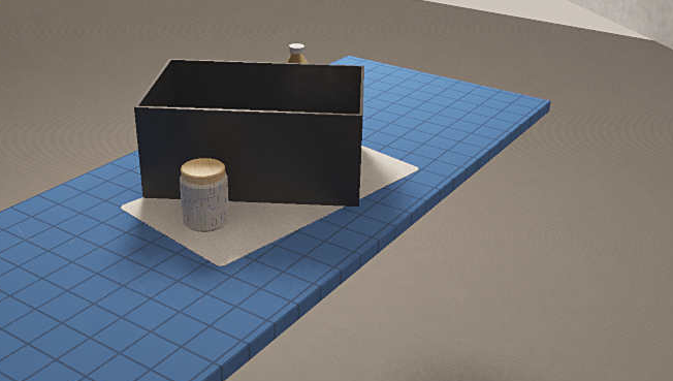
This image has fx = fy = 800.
Q1. Does the jar @ <204, 194> lie beyond 7.5ft of the camera?
A1. no

Q2. Does the surface at <247, 81> lie beyond 10ft of the camera?
A2. no

Q3. Does the surface at <519, 124> lie beyond 9.6ft of the camera?
A3. no

